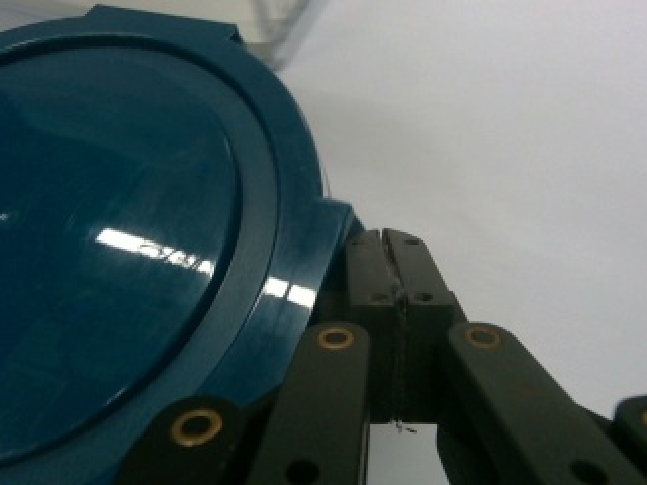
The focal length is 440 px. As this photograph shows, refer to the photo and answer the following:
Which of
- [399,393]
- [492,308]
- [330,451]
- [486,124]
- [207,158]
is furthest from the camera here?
[486,124]

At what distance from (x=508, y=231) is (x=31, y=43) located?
0.187m

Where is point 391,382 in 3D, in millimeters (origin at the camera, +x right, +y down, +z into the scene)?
(12, 25, 78)

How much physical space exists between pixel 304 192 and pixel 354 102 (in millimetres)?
120

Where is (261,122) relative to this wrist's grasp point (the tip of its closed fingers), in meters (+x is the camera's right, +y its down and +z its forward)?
(-0.030, -0.039, 0.007)

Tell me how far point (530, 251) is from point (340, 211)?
0.328 feet

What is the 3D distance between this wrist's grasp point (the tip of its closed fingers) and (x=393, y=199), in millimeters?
73

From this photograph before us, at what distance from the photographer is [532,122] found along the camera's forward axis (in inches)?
7.43

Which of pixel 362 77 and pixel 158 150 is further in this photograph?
pixel 362 77

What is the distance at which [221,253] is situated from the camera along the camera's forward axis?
0.094 m

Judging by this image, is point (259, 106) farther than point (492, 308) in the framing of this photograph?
No

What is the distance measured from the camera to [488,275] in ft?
0.525

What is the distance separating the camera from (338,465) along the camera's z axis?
0.153 feet

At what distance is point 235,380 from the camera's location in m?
0.082

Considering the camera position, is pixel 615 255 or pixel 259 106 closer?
pixel 259 106

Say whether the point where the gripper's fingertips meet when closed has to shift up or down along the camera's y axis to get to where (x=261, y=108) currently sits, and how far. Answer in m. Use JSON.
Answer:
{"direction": "up", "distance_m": 0.043}

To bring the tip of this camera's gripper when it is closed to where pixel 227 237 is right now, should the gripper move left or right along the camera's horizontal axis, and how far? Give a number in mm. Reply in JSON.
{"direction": "left", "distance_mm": 34}

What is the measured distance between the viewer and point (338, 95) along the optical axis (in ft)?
0.678

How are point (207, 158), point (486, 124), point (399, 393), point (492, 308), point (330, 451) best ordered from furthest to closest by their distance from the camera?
point (486, 124), point (492, 308), point (207, 158), point (399, 393), point (330, 451)

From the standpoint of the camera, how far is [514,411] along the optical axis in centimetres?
5.3

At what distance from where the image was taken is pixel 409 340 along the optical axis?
7.8cm

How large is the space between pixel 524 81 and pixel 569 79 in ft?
0.066

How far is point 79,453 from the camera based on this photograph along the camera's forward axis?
0.269 ft

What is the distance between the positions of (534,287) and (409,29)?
0.145 meters

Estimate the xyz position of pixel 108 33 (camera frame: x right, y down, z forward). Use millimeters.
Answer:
(-74, -73, 155)

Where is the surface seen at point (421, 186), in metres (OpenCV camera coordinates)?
(0.041, -0.023, 0.180)

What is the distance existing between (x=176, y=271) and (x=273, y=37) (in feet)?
0.515
